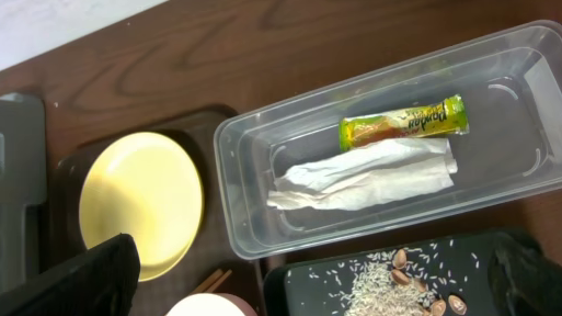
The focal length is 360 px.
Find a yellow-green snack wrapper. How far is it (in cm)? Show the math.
Position in the image: (435, 120)
Opposite edges: (339, 131), (465, 113)
Span in pixels = sqrt((465 - 339)^2 + (131 - 113)^2) = 127 px
True span: about 12.9 cm
Depth = focal length * true span / span in pixels = 360 * 12.9 / 127 = 36.6 cm
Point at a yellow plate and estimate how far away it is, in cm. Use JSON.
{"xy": [142, 191], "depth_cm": 47.2}
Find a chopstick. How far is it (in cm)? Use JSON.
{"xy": [214, 281], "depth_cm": 42.1}
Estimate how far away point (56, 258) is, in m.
0.491
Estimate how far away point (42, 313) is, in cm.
6.3
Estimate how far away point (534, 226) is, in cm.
34.6
